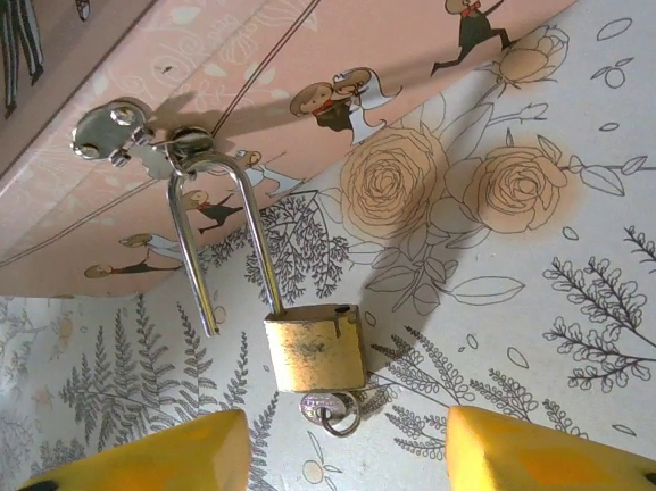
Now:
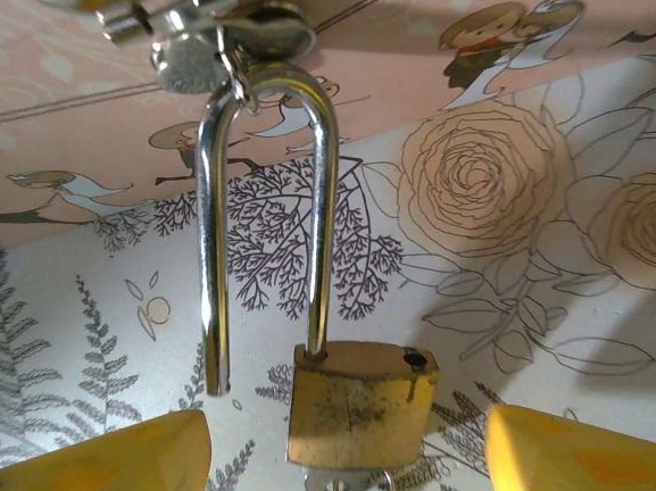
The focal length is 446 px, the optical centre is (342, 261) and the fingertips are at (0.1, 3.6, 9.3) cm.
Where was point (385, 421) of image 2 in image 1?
[326, 352]
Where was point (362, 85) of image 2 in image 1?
[273, 147]
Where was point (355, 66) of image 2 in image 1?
[256, 140]
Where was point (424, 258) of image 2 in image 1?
[362, 246]
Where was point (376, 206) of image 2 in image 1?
[329, 218]
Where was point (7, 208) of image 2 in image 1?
[128, 262]
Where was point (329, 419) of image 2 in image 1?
[291, 354]
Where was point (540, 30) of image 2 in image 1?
[355, 86]
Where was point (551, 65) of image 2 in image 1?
[401, 97]
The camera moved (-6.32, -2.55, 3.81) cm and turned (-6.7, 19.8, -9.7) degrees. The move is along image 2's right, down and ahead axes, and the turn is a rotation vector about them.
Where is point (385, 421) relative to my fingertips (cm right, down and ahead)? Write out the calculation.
In image 1: (326, 352)
Lens distortion: small
Corrected for the turn = (326, 352) rotated by (6.7, -19.8, 9.7) degrees = (153, 286)
Disparity in x = 153 - 385 = -232 px
Pixels from centre = 153 - 342 = -189 px
Depth = (focal length · move right - pixels from centre · move ahead) / disparity = (446 · (-6.32) - (-189) · 3.81) / (-232) = (-2818.72 - (-720.09)) / (-232) = -2098.63 / (-232) = 9.0 cm
Right of the camera = (x - centre x) · depth / focal length = (385 - 342) · 9.0 / 446 = 0.9 cm
Down from the camera = (y - centre y) · depth / focal length = (421 - 261) · 9.0 / 446 = 3.2 cm
From the fingertips = (right, down, depth) - fingertips = (0.9, 3.2, 9.0) - (0.1, 3.6, 9.3) = (0.8, -0.4, -0.3) cm
Between the fingers? yes
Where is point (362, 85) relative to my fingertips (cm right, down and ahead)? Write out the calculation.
In image 1: (273, 147)
Lens distortion: small
Corrected for the turn = (273, 147) rotated by (6.7, -19.8, 9.7) degrees = (123, 45)
Disparity in x = 123 - 362 = -239 px
Pixels from centre = 123 - 342 = -219 px
Depth = (focal length · move right - pixels from centre · move ahead) / disparity = (446 · (-6.32) - (-219) · 3.81) / (-239) = (-2818.72 - (-834.39)) / (-239) = -1984.33 / (-239) = 8.3 cm
Right of the camera = (x - centre x) · depth / focal length = (362 - 342) · 8.3 / 446 = 0.4 cm
Down from the camera = (y - centre y) · depth / focal length = (85 - 261) · 8.3 / 446 = -3.3 cm
From the fingertips = (right, down, depth) - fingertips = (0.4, -3.3, 8.3) - (0.1, 3.6, 9.3) = (0.3, -6.9, -1.0) cm
Between the fingers? no
